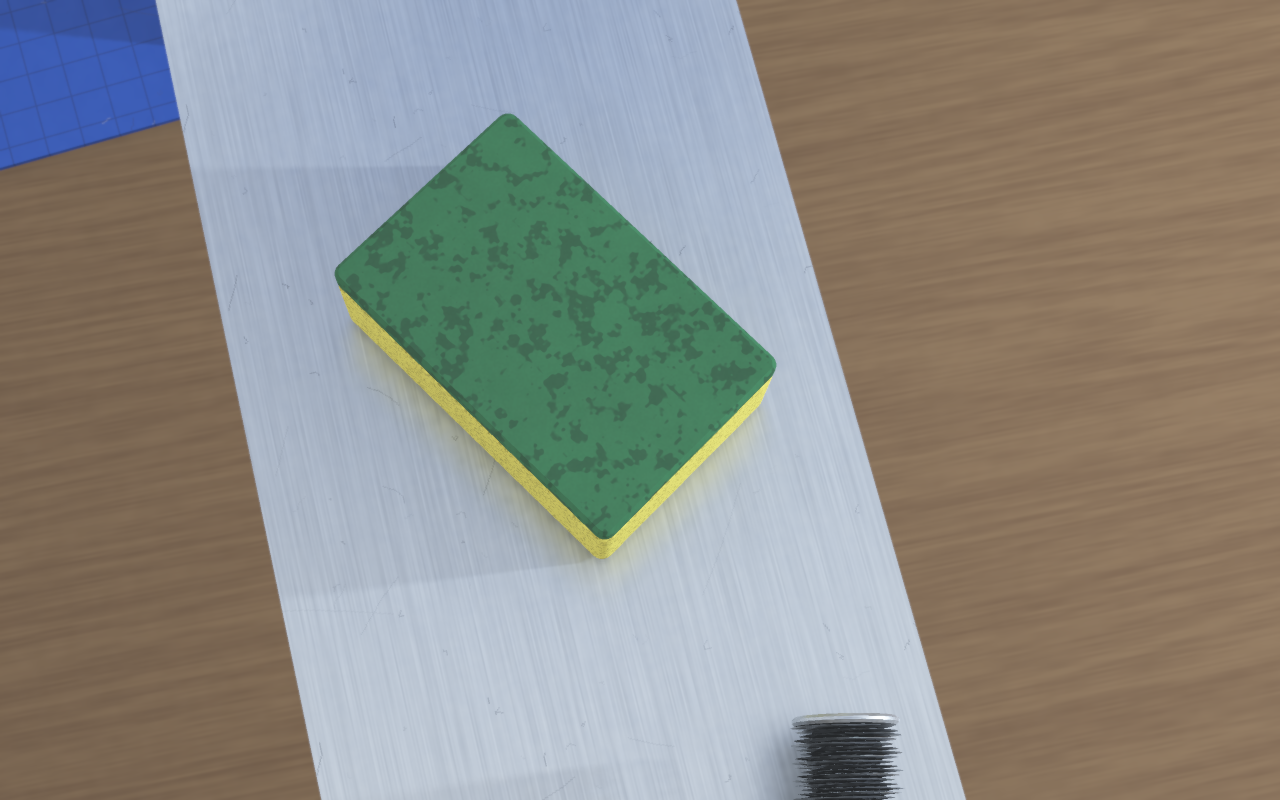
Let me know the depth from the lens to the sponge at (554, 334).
about 442 mm
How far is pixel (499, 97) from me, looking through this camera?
about 494 mm
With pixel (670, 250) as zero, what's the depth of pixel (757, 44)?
about 285 mm
